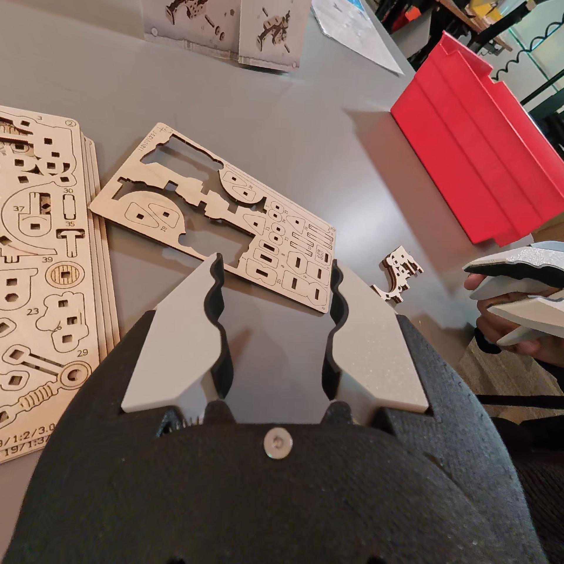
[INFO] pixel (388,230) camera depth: 27.4 cm.
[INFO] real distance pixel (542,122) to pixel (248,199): 213.8 cm.
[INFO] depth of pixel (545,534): 17.4 cm.
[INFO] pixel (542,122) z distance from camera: 138.0 cm.
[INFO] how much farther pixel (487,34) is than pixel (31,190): 234.1 cm.
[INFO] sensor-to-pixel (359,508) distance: 4.2 cm.
